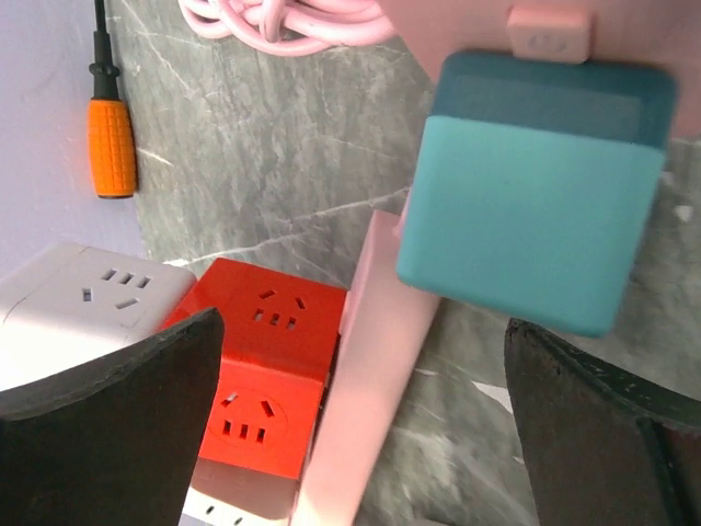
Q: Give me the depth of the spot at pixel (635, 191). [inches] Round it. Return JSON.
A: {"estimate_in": 3}
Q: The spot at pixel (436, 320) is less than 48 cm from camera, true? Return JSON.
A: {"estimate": true}
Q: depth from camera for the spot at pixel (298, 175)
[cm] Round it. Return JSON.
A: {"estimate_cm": 23}
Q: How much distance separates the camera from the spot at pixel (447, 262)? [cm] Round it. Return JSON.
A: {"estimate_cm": 9}
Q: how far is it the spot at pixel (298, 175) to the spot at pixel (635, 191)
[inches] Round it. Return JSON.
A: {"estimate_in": 7}
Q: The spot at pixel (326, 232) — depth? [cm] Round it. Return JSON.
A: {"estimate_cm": 23}
